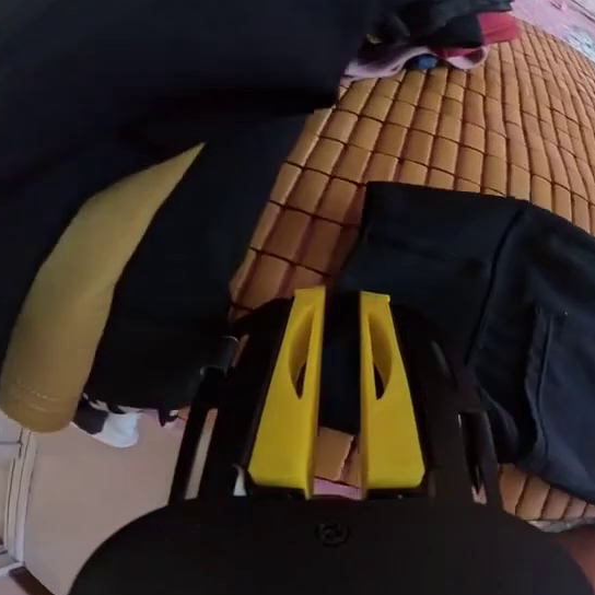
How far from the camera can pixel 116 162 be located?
7.3cm

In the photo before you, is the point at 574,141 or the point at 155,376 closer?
the point at 155,376

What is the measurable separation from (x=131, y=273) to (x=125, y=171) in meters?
0.049

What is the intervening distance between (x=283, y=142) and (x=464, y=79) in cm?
27.6

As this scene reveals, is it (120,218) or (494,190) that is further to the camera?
(494,190)

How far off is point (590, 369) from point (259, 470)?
211 millimetres

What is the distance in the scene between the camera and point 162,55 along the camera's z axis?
5.0cm

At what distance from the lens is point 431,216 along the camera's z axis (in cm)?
17.0

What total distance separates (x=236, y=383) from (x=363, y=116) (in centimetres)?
24.3

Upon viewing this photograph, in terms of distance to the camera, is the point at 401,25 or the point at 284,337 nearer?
the point at 284,337

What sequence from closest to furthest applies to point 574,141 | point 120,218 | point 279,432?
point 279,432 → point 120,218 → point 574,141

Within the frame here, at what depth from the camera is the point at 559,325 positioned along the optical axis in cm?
14.7

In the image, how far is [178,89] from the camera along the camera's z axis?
5.9 centimetres

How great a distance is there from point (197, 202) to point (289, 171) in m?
0.113

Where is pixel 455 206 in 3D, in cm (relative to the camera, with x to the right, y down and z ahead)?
(9.8, -5.8, 17.0)

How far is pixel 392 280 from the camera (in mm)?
166

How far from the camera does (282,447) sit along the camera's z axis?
6.7 cm

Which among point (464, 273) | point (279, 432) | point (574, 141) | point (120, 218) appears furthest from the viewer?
point (574, 141)

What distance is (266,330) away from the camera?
100 millimetres

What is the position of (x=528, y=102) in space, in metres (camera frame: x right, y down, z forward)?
(0.258, -0.228, 0.243)

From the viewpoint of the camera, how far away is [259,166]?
134 millimetres

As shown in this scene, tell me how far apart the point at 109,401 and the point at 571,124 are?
0.493 metres

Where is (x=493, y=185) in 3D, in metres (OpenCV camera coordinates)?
(0.153, -0.089, 0.200)
